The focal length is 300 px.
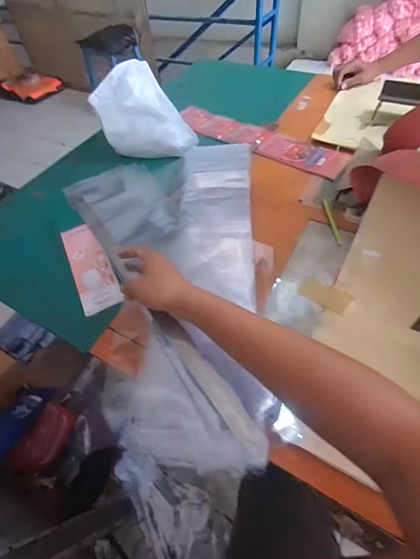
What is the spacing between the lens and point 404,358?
433mm

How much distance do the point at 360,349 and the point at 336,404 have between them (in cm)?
22.3

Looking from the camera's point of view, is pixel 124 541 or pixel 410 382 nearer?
pixel 410 382

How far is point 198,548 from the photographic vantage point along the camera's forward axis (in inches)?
38.14

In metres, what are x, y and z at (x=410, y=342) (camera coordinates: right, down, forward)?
(0.293, 0.092, 0.437)

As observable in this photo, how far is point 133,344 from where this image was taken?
0.504 m

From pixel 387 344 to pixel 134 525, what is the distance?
1035 millimetres

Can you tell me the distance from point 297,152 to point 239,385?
63.2 centimetres

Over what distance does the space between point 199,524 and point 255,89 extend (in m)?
1.682

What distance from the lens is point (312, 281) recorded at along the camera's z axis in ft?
1.769

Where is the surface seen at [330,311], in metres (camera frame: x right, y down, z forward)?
(0.201, 0.054, 0.500)

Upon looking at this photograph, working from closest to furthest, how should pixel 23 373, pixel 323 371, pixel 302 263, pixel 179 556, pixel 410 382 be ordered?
pixel 323 371
pixel 410 382
pixel 302 263
pixel 179 556
pixel 23 373

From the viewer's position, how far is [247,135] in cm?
84.4

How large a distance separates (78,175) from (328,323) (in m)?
0.749

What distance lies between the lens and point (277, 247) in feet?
1.987

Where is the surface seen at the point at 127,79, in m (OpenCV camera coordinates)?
(-0.206, -0.498, 0.743)

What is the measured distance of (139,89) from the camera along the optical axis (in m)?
0.757

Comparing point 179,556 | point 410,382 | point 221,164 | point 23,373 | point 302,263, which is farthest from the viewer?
point 23,373

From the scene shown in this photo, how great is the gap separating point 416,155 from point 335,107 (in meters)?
0.488

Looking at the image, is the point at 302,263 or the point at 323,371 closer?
the point at 323,371

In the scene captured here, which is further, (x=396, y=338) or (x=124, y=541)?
(x=124, y=541)

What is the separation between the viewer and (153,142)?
79.1 centimetres

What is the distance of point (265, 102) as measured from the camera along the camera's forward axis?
1.314m
